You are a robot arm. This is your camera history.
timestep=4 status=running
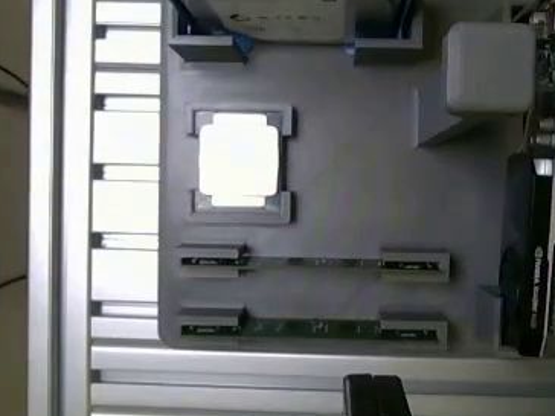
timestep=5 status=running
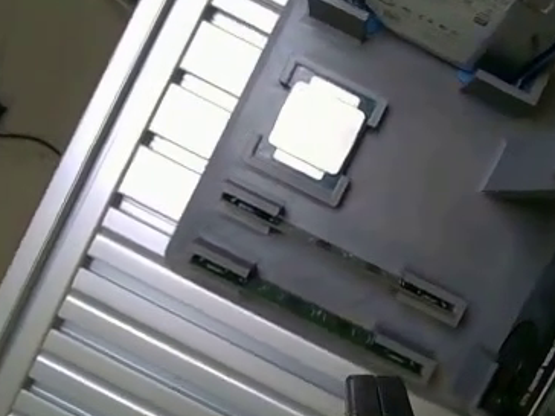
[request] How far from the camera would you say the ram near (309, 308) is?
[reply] 32.8 cm.
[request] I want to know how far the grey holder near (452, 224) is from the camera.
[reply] 32.6 cm.
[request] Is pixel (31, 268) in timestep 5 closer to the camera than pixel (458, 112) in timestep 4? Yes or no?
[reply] No.
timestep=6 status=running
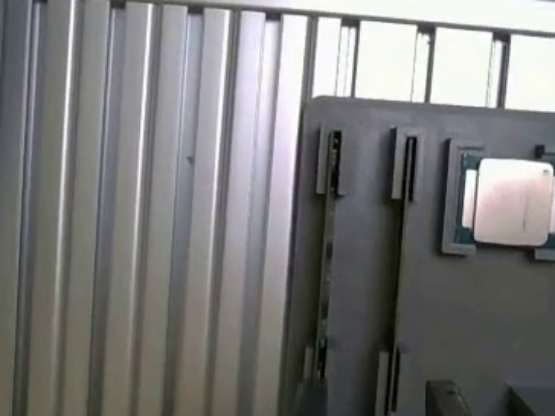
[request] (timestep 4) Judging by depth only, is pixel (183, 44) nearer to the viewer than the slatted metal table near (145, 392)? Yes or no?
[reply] Yes.
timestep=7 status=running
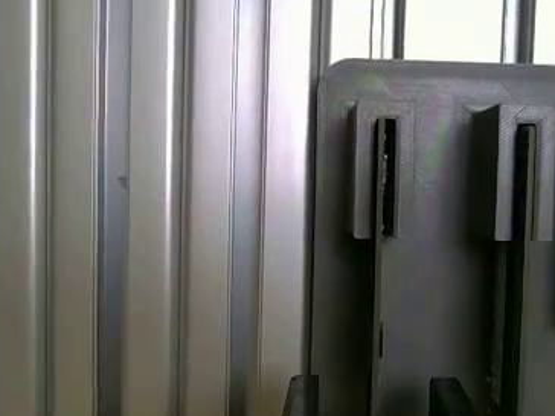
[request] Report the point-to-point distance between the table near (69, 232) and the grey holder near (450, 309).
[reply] 11.6 cm.
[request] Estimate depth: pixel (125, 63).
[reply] 18.5 cm.
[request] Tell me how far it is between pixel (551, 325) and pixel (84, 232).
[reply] 14.2 cm.
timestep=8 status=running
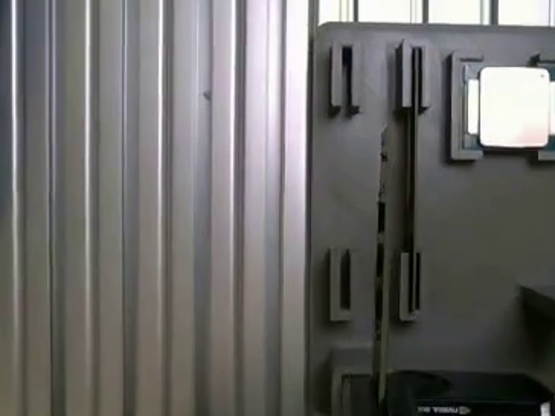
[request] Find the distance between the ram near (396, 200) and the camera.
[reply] 32.6 cm.
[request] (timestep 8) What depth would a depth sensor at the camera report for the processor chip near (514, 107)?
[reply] 30.9 cm.
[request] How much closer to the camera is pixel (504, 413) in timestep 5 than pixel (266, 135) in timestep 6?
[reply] 5.8 cm.
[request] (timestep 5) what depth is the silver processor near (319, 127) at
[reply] 31.9 cm.
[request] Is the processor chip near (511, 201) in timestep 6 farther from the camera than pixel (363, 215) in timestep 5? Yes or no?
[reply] No.
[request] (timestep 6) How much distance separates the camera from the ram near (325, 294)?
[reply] 30.3 cm.
